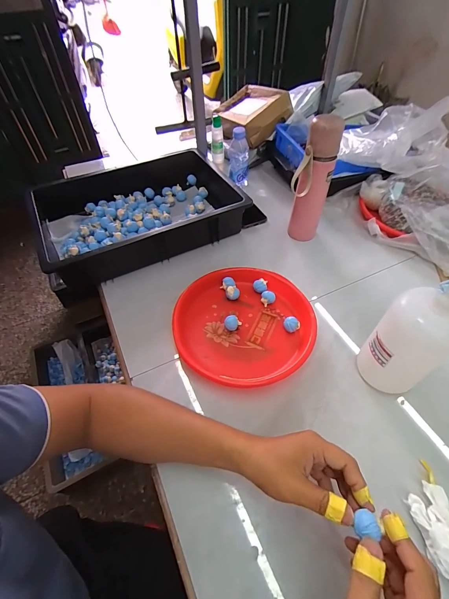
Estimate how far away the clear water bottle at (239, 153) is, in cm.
80.7
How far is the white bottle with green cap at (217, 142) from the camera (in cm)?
91.2
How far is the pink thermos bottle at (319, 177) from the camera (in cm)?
62.9
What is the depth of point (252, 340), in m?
0.52
